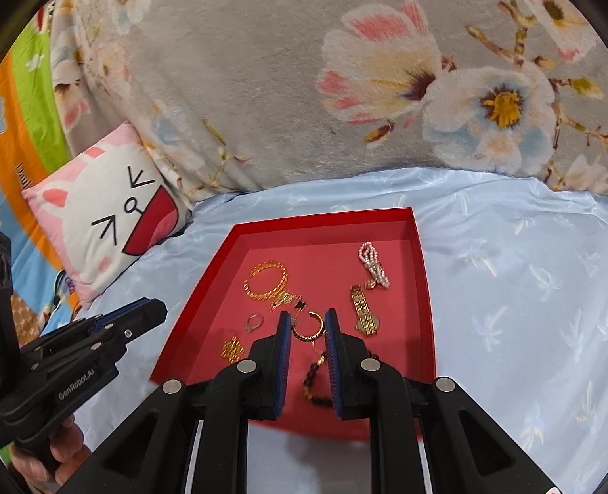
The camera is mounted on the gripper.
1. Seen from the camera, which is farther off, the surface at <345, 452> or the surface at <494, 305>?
My answer is the surface at <494, 305>.
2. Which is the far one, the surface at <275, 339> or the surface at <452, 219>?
The surface at <452, 219> is further away.
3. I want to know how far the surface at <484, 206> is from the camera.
It's about 25.7 cm away.
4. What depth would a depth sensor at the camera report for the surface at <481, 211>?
Somewhere near 25.4 cm.
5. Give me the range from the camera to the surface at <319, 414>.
Around 17.1 cm.
